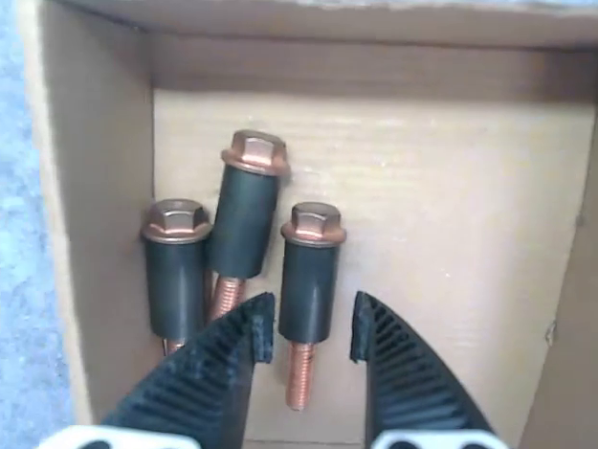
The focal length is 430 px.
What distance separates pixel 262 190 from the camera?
0.417 feet

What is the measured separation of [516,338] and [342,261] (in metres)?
0.07

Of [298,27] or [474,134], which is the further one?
[474,134]

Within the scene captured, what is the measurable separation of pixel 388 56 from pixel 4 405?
0.634ft

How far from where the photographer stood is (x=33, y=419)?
6.85 inches

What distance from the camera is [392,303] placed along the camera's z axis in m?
0.15

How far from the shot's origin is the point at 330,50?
130 mm

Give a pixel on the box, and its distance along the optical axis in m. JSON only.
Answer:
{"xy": [95, 189], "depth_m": 0.105}

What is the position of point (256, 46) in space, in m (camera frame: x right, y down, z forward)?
(-0.013, -0.053, 0.130)

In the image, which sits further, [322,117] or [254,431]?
[254,431]

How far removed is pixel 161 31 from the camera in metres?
0.12

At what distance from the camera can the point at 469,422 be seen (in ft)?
0.26

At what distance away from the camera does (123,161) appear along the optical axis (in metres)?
0.12

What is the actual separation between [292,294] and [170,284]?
0.124ft

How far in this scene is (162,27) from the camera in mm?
118

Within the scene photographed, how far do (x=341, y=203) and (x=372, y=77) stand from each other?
41 mm

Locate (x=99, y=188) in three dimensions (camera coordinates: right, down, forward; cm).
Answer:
(-4.9, -0.9, 10.7)

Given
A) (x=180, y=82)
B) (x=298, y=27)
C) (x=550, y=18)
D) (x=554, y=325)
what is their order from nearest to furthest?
(x=550, y=18) < (x=298, y=27) < (x=180, y=82) < (x=554, y=325)
